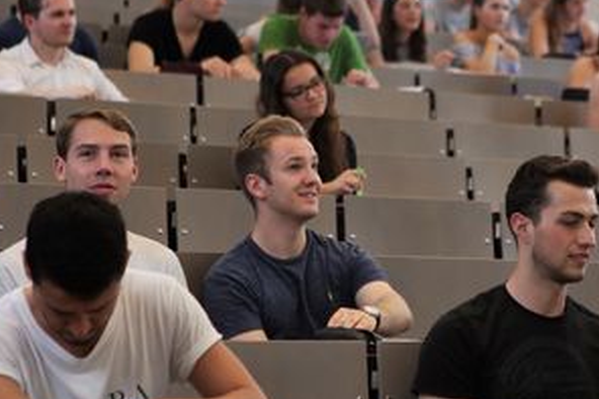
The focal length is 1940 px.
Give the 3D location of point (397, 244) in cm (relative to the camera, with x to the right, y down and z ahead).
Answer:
(24, 11, 483)

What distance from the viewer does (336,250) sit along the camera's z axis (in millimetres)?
4105

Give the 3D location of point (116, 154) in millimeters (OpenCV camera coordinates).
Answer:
(-350, -86, 3763)

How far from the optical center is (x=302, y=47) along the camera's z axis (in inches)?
258

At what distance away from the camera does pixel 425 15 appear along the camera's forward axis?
9.52 m

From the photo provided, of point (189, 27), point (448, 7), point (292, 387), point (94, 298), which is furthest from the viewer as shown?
point (448, 7)

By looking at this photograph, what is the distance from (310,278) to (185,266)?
0.30 m

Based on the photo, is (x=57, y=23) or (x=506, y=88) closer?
(x=57, y=23)

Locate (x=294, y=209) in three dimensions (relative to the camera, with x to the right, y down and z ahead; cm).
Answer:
(-1, 2, 395)

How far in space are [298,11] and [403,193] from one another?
1.75 metres

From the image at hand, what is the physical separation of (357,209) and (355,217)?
2 centimetres

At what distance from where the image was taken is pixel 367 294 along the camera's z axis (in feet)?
13.0

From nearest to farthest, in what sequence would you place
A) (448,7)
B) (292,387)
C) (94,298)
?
(94,298) < (292,387) < (448,7)

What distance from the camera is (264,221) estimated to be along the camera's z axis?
4003 millimetres

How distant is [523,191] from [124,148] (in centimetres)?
78

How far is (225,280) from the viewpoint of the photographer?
390cm

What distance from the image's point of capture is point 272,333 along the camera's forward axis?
3.93 meters

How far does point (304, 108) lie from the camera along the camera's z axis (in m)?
4.92

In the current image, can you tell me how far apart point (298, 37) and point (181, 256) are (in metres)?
2.50

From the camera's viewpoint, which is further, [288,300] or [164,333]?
[288,300]

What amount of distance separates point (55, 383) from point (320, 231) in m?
1.80

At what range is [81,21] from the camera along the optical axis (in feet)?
26.3

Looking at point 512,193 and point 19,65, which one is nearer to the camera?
point 512,193
